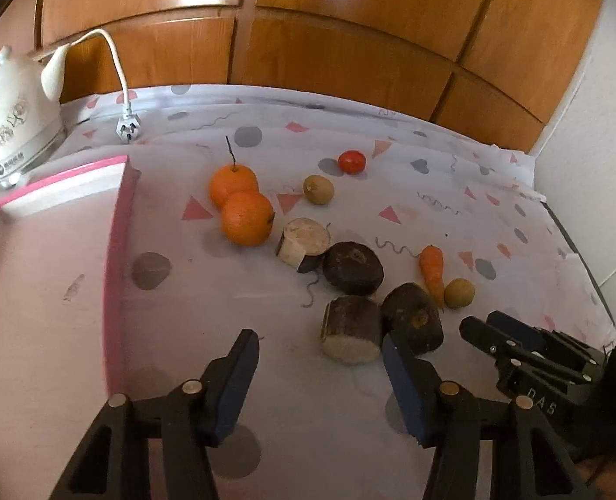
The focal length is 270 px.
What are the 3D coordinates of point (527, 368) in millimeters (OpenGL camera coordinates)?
(118, -63, -97)

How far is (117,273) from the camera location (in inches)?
5.51

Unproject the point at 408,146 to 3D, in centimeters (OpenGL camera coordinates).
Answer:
(13.4, 14.1, -32.5)

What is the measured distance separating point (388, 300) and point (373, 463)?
101mm

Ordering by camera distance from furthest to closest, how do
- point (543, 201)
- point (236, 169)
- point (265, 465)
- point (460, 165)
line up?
1. point (543, 201)
2. point (460, 165)
3. point (236, 169)
4. point (265, 465)

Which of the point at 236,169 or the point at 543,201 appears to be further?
the point at 543,201

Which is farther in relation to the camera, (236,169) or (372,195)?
(372,195)

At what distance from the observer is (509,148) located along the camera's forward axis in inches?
20.49

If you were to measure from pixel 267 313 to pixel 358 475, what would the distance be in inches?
4.41

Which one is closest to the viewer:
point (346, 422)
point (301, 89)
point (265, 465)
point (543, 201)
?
point (265, 465)

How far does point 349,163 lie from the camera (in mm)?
283

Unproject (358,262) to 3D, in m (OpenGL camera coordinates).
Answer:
(0.034, -0.009, -0.179)

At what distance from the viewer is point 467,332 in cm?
16.6

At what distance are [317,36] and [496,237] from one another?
39.4 centimetres

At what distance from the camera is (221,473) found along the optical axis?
93 millimetres

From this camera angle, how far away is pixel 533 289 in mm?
241

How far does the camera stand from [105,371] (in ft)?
0.281

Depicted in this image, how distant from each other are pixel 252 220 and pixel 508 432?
0.173 metres

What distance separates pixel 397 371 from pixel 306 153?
0.260 m

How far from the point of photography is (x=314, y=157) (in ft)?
0.969

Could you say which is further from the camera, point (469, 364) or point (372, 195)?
point (372, 195)

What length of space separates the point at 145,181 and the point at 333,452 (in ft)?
0.841

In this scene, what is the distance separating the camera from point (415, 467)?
10.8 centimetres
